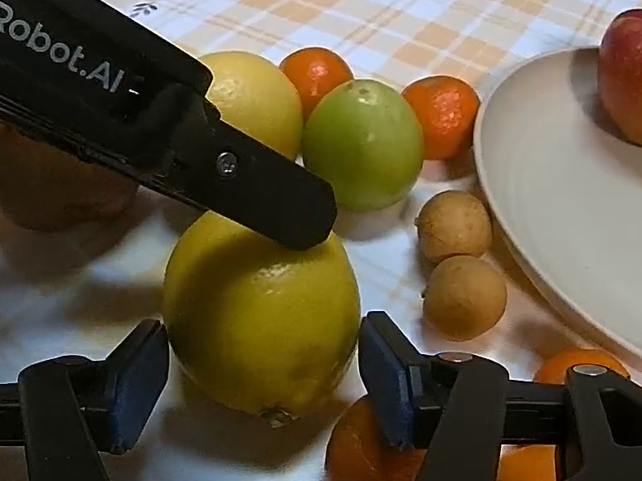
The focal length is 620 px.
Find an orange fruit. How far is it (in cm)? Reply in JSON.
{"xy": [446, 106], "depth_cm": 23.7}
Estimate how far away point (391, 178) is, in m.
0.214
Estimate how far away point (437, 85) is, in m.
0.244
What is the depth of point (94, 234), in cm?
23.3
